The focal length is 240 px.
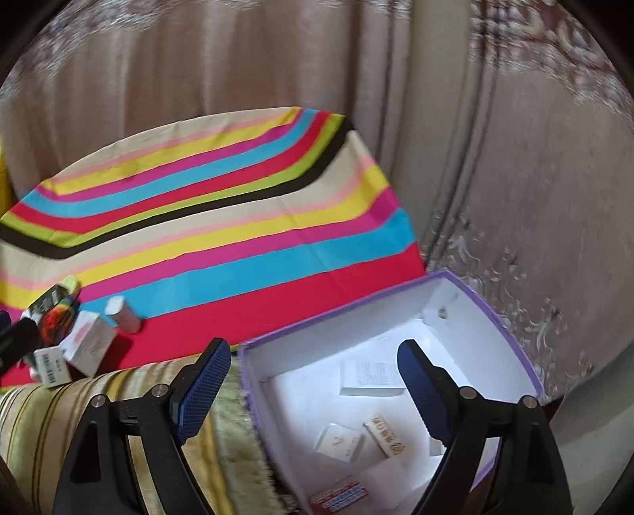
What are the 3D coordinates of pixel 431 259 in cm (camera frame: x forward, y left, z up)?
(105.7, -56.0, 6.7)

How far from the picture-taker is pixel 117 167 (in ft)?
1.487

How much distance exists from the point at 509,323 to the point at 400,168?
0.736 metres

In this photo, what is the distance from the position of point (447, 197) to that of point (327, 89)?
2.157 ft

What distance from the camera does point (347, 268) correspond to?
1.050 feet

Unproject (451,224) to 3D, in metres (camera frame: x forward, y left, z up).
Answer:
(0.886, -0.580, 0.205)

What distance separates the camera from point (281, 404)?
28.1 centimetres

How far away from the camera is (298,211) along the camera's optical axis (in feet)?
1.394

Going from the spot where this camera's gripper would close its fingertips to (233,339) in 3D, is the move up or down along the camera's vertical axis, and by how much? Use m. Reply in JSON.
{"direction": "down", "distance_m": 0.032}

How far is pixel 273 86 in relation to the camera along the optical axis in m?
0.521

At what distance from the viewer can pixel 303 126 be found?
521mm

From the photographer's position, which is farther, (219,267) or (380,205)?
(380,205)

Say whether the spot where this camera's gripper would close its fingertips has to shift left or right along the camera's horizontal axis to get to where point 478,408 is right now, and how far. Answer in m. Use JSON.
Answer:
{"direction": "right", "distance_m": 0.053}

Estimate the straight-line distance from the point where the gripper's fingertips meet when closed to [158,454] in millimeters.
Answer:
98

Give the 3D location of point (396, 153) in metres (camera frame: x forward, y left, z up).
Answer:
(0.657, -0.258, 0.370)

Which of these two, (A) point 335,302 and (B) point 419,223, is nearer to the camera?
(A) point 335,302

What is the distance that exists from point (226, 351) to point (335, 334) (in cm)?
20.4

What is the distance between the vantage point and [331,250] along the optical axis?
0.347 m

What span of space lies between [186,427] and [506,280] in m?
1.010

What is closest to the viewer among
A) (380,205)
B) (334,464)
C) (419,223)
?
(334,464)

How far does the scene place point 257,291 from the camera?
0.939 ft

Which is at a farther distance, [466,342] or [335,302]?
[466,342]

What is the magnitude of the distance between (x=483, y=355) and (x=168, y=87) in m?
0.875

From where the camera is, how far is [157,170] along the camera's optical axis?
0.506 m

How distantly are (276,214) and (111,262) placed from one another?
1.020 ft

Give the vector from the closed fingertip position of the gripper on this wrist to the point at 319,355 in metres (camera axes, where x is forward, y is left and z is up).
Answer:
(0.186, -0.007, -0.073)

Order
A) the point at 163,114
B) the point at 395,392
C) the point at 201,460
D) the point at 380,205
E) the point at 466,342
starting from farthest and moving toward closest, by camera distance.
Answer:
the point at 163,114, the point at 380,205, the point at 466,342, the point at 395,392, the point at 201,460
